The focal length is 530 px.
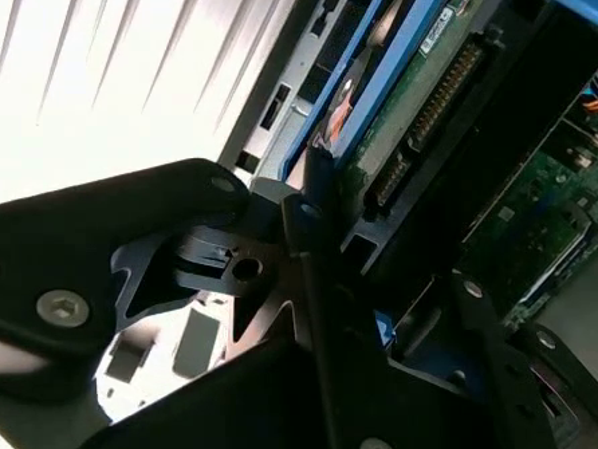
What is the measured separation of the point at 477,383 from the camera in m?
0.094

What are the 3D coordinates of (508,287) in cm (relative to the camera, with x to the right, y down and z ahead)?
(18.3, 5.5, 45.4)

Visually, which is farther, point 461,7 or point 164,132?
point 164,132

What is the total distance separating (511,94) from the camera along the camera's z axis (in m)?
0.109

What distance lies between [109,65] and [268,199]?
0.380 meters

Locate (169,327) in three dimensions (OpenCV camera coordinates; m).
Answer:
(-0.139, 0.111, 0.572)

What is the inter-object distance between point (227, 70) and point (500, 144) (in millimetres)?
365

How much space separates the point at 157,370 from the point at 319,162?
504 mm

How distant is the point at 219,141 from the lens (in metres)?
0.476

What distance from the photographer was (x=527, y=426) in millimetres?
83

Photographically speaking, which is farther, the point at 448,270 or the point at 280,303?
the point at 448,270

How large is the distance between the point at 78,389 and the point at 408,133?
8.7cm

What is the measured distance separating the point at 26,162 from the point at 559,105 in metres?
0.494

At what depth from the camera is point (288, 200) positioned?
4.83 inches

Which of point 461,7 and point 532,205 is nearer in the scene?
point 461,7

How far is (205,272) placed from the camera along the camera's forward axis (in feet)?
0.364

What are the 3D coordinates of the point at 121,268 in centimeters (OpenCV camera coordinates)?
(-3.1, 0.8, 9.2)

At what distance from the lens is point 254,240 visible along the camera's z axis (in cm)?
11.2

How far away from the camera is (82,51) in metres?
0.445

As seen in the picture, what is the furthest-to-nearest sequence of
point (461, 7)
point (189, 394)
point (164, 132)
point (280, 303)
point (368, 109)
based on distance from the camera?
point (164, 132) > point (368, 109) > point (461, 7) > point (280, 303) > point (189, 394)

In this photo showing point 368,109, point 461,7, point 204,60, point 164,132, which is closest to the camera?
point 461,7

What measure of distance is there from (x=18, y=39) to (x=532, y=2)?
0.449m

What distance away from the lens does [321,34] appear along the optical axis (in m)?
0.268
